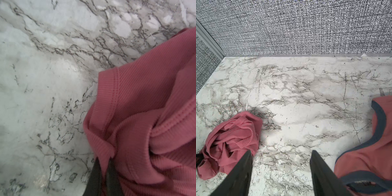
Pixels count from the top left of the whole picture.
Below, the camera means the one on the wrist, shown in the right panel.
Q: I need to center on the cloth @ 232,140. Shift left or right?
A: left
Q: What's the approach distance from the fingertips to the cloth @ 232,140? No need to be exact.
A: ~18 centimeters
